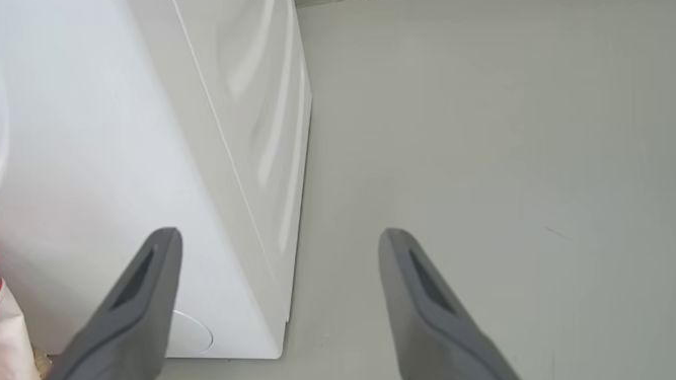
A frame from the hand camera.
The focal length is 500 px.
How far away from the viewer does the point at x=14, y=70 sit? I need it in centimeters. 22.2
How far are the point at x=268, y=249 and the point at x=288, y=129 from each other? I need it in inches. 6.3
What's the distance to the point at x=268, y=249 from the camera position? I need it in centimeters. 41.2
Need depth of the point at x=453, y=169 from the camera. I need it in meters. 0.606
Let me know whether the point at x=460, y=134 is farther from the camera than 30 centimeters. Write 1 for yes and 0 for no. 1
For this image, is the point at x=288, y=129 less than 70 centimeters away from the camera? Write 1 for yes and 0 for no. 1
